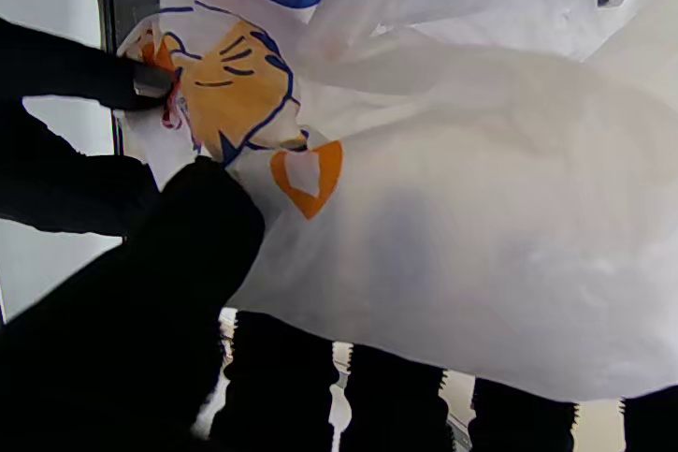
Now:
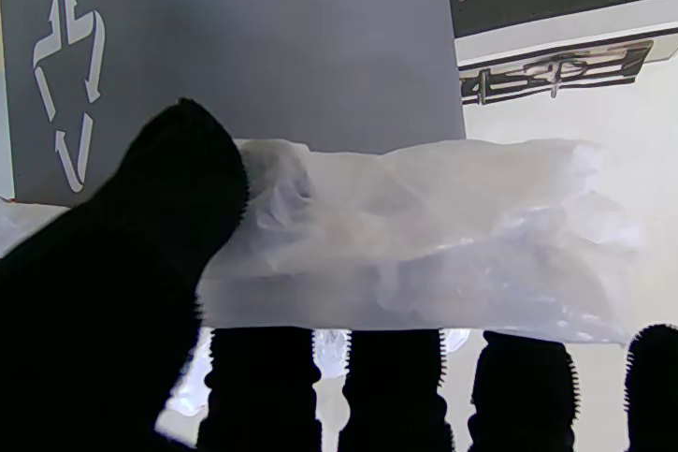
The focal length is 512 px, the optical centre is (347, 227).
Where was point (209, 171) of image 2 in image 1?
on the gripper
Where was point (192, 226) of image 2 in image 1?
on the gripper
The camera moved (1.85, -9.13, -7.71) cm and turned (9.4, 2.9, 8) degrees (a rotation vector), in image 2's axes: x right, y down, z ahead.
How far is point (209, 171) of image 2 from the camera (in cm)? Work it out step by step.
Same point in image 1: it moves with the camera, so can't triangulate
Estimated depth ~ 8.0 cm
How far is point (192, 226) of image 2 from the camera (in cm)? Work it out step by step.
Same point in image 1: it moves with the camera, so can't triangulate
Estimated depth ~ 7.3 cm
